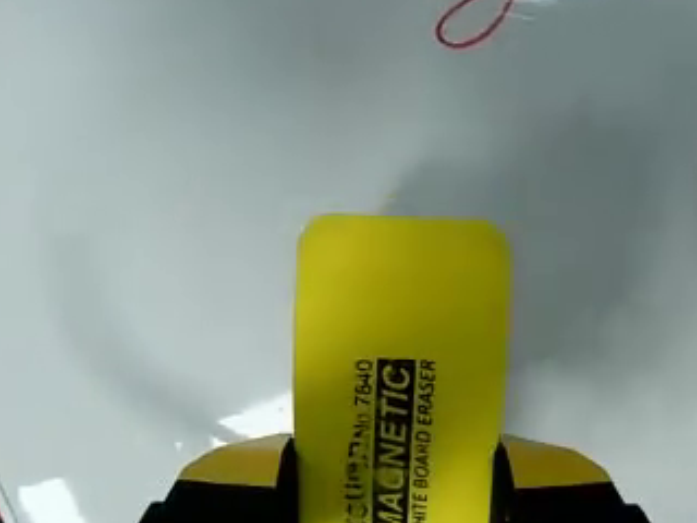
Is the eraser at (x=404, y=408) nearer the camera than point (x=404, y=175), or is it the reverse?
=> the eraser at (x=404, y=408)
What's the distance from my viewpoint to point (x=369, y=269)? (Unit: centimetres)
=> ~9.7 centimetres
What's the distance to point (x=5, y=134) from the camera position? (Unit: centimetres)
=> ~20.7 centimetres
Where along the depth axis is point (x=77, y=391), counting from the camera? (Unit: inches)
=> ~7.4 inches
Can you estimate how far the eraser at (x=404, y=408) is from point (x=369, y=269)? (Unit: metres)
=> ~0.030 metres
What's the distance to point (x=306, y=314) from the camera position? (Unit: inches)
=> ~3.8 inches
